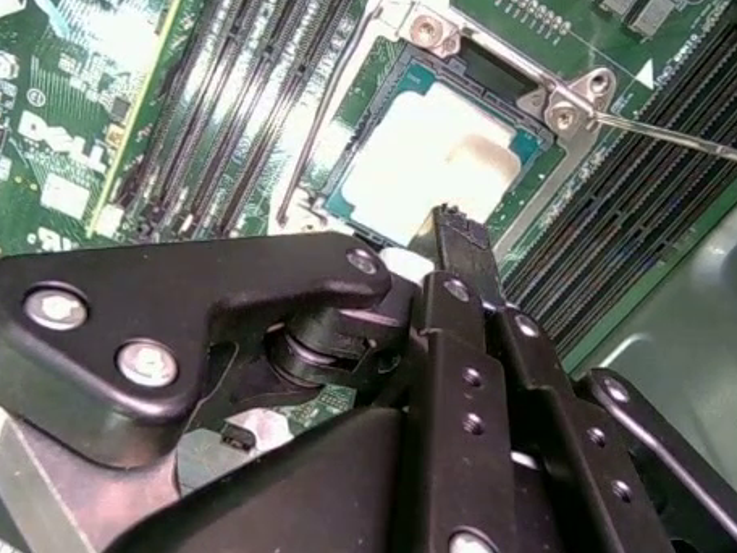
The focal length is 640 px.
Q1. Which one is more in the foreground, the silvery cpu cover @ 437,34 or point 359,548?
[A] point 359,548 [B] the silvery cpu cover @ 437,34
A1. A

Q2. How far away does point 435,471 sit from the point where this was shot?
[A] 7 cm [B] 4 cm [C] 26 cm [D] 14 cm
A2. A

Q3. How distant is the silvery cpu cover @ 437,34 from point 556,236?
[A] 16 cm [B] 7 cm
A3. B

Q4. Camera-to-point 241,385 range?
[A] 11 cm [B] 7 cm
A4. A

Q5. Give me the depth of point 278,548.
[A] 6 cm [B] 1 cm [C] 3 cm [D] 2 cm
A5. A

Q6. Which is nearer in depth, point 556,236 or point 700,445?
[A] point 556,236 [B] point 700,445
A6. B

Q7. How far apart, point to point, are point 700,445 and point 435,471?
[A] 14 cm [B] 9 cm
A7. A

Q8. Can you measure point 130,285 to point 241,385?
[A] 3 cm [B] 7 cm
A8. A

